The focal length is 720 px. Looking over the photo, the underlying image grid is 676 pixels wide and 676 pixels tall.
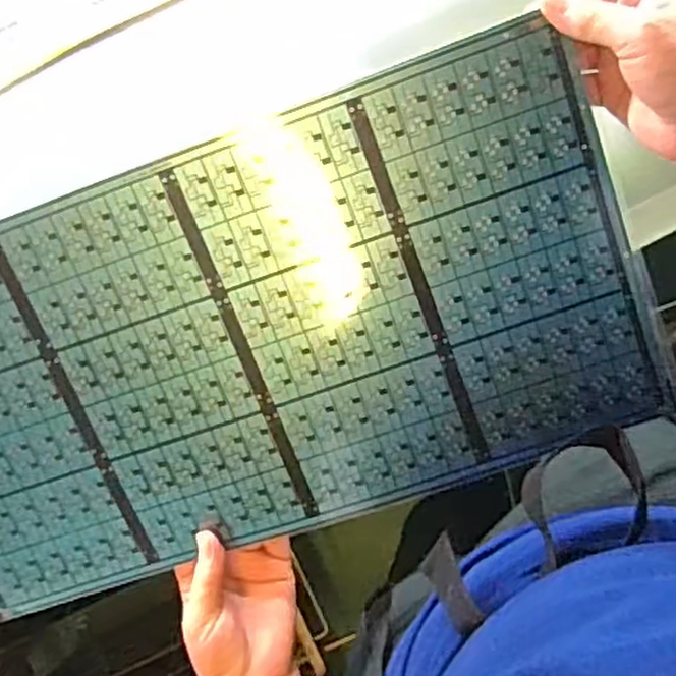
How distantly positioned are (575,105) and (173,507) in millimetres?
391

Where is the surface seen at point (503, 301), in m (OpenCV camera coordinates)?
(0.110, -0.026, 0.477)

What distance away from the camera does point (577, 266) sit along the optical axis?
0.467 m

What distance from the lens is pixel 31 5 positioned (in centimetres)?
58.9

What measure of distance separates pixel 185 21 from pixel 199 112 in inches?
3.32

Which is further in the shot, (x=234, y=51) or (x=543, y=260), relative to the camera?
(x=234, y=51)

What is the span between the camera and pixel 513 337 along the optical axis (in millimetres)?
486

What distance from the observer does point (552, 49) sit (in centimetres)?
41.0

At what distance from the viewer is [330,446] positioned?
20.43 inches

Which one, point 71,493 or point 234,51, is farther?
point 234,51

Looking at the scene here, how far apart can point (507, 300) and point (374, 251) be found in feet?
0.310

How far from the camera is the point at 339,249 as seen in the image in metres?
0.466

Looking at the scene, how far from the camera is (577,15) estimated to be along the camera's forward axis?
38.2cm

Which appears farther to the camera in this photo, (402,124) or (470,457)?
(470,457)

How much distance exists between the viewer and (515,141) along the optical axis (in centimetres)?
43.5

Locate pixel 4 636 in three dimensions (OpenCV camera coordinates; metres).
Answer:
(-0.570, 0.502, 1.311)

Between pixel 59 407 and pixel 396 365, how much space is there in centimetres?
23.9

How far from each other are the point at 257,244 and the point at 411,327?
117mm

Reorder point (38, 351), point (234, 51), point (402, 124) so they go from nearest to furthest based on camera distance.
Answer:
point (402, 124) → point (38, 351) → point (234, 51)

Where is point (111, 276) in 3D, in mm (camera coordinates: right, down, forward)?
(-151, -43, 480)

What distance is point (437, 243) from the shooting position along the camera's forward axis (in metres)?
0.462

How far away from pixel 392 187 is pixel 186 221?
135mm

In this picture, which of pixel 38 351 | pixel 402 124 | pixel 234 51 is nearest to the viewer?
pixel 402 124
